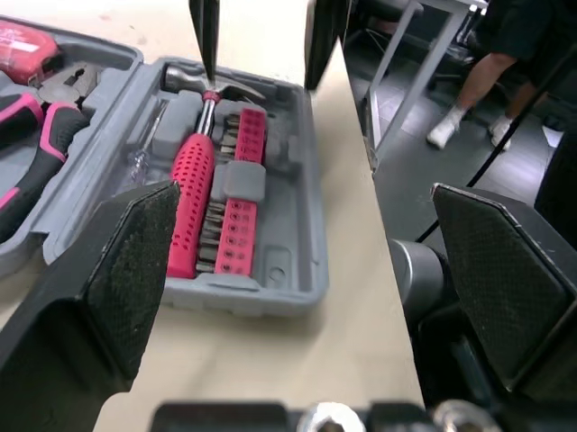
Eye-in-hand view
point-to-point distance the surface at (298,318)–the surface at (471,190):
95 millimetres
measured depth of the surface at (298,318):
155 millimetres
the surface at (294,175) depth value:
219 millimetres
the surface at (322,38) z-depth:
195 millimetres
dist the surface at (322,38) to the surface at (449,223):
146 millimetres
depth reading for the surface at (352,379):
141 millimetres
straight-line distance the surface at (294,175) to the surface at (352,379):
121 millimetres
